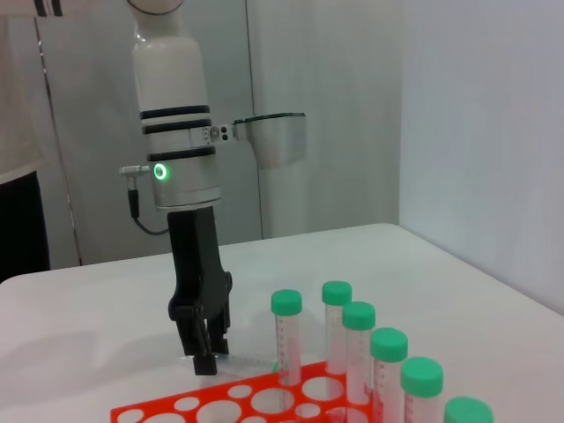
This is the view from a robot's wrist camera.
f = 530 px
- What distance is the tube seen at <250, 361> from the camera at (inches)? Tell me briefly.
- 19.3 in, roughly.
- From this vantage point, how far off is the surface at <348, 143> (inches)? Answer in a sentence.
- I'd estimate 51.5 in.
- From where this photo was taken, how far away is the surface at <150, 27> (inches)? Answer in a sentence.
- I'd say 15.3 in.
